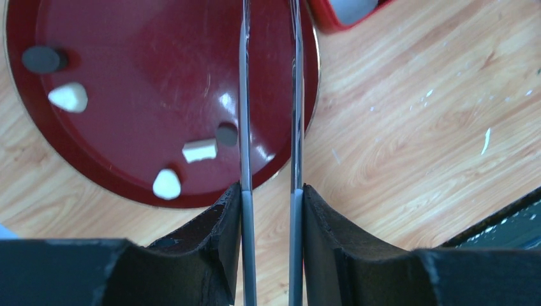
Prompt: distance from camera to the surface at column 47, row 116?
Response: 29.2 centimeters

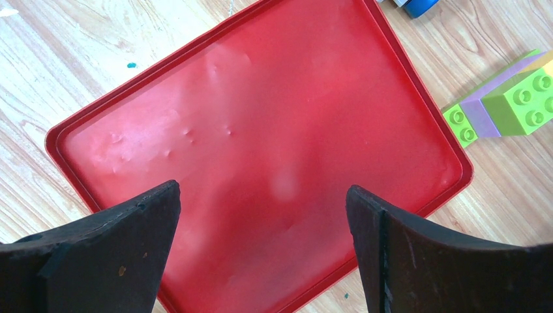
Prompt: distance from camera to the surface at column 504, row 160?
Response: 22.7 centimeters

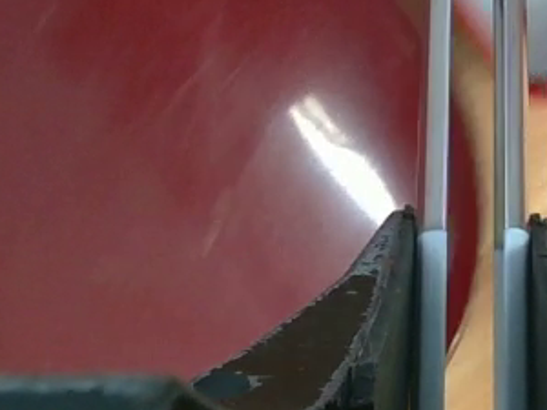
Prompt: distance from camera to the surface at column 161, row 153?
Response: 36.4 centimeters

